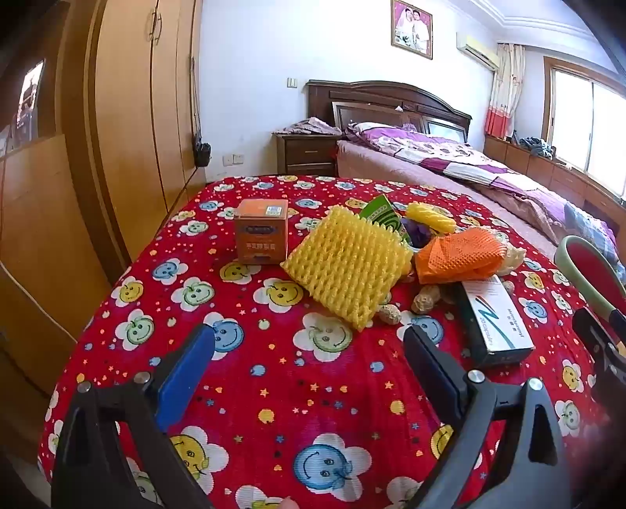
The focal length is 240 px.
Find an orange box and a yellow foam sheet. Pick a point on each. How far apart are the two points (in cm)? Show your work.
Orange box: pixel (259, 219), depth ≈ 19.1 cm
Yellow foam sheet: pixel (351, 260), depth ≈ 17.6 cm
Offset in the image plane ≈ 7.8 cm
Depth offset = 19.1 - 17.6 = 1.5 cm
Distance = √(offset in the image plane² + depth offset²) = √(7.8² + 1.5²) = 7.9 cm
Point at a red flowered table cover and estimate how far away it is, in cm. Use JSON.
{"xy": [337, 425], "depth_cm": 10.4}
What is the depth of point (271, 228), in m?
0.195
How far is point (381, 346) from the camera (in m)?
0.147
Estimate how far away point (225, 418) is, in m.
0.105
